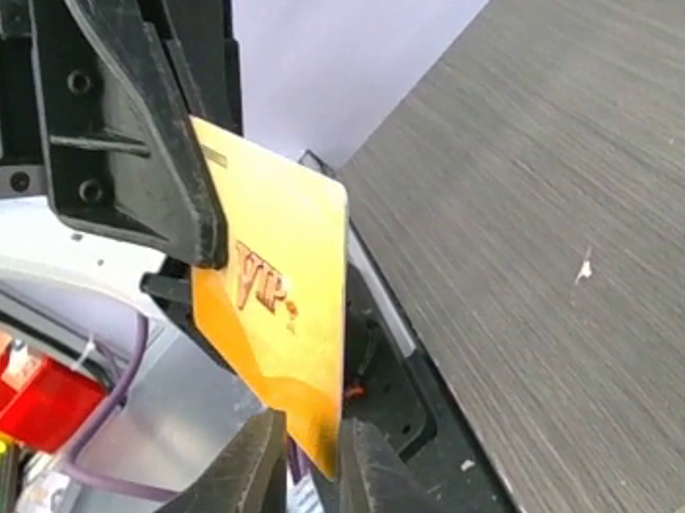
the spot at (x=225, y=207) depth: 18.5 centimetres.
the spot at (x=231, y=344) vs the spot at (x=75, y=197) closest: The spot at (x=231, y=344).
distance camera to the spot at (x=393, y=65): 78.4 centimetres.
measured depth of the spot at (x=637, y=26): 53.9 centimetres.
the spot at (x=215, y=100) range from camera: 21.0 centimetres.
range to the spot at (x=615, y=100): 51.5 centimetres.
